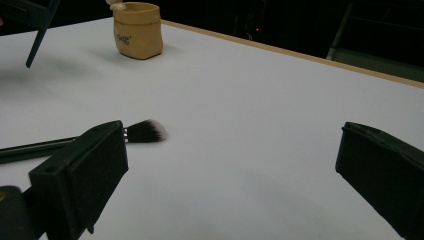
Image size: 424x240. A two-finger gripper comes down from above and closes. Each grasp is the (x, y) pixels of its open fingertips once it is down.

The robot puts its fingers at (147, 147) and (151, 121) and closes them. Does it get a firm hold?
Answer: Yes

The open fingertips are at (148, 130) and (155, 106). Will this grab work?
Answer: No

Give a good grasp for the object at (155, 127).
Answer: [[115, 135], [176, 133]]

